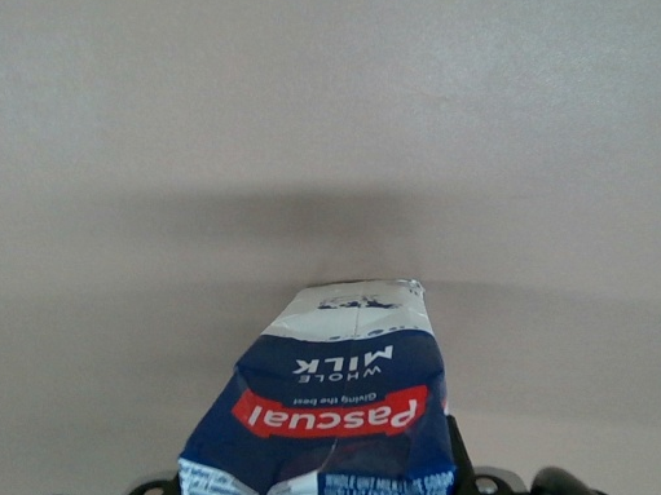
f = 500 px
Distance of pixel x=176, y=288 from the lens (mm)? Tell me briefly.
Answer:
The camera is 317 mm from pixel x=176, y=288.
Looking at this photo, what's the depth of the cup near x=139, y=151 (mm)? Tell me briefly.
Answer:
No cup in view, so I can't say.
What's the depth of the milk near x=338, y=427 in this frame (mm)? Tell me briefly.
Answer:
That's 133 mm.
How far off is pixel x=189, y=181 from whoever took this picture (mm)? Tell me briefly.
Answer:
It's roughly 301 mm from the lens.
